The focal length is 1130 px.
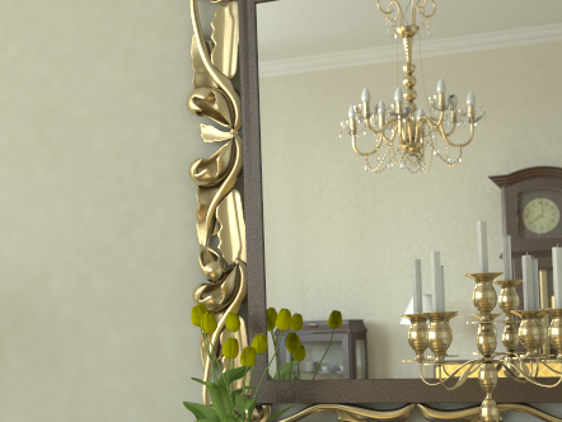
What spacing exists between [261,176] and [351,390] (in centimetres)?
58

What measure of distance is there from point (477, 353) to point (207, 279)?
685mm

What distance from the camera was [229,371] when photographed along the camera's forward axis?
2.60 metres

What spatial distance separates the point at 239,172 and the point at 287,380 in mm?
540

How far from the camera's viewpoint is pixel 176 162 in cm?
298

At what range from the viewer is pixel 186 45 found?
9.85 ft

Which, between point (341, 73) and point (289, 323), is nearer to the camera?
point (289, 323)

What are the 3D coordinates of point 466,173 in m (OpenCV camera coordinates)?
(0.43, -0.08, 2.71)

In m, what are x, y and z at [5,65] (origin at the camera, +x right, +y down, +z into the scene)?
(-0.78, -0.41, 3.16)

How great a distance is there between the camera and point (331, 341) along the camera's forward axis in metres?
2.76

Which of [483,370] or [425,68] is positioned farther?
[425,68]

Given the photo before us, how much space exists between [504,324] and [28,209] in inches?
51.9

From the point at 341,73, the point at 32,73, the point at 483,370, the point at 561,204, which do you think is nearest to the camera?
the point at 483,370

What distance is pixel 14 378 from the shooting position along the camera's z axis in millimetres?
3069

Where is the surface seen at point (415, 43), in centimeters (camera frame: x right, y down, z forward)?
(31, -39, 277)

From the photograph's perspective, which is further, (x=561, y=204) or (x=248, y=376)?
(x=248, y=376)

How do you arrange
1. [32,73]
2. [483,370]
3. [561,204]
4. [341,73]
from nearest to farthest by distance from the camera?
[483,370], [561,204], [341,73], [32,73]

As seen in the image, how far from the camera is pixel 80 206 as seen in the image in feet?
10.0

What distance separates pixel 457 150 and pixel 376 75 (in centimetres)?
27

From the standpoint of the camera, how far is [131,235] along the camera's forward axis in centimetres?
300

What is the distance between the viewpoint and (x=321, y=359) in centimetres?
277

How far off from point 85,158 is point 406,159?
34.7 inches

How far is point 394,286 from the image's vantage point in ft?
8.96
